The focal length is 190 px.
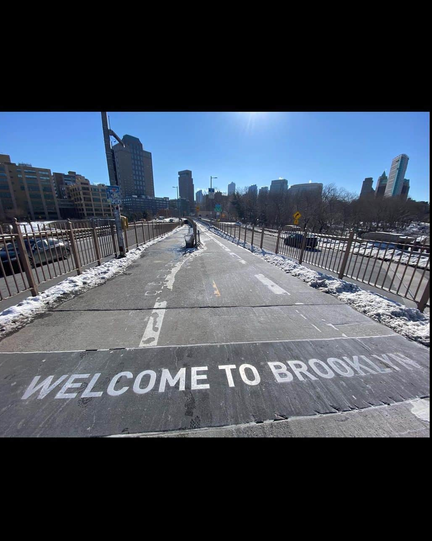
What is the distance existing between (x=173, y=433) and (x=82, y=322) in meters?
2.80

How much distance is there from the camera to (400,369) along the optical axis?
2.51 meters

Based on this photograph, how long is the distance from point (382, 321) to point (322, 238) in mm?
4243

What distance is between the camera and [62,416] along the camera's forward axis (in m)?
1.83

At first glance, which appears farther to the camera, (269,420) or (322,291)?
(322,291)

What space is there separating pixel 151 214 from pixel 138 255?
60.8m

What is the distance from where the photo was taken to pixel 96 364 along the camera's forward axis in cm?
249

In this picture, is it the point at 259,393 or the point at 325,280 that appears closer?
the point at 259,393

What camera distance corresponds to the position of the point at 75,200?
3044 inches

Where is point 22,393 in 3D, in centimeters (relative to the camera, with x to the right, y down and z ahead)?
(-215, 136, 206)

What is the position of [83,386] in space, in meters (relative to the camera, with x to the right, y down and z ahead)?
(-1.53, 1.34, 2.16)

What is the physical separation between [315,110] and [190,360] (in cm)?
347

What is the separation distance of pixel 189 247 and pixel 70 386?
33.7ft

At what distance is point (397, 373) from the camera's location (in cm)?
245

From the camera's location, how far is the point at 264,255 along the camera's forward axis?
32.6 feet

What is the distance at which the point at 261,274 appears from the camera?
6.80 metres

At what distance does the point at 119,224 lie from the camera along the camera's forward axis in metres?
8.83

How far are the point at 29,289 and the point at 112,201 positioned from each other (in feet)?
18.1

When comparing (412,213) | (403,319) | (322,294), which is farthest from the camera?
(412,213)

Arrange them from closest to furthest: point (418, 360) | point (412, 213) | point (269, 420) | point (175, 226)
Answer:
point (269, 420) < point (418, 360) < point (175, 226) < point (412, 213)

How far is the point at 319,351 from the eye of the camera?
2844 mm

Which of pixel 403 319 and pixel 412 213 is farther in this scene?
pixel 412 213

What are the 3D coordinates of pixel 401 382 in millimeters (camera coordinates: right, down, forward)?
(2233, 1350, 2308)
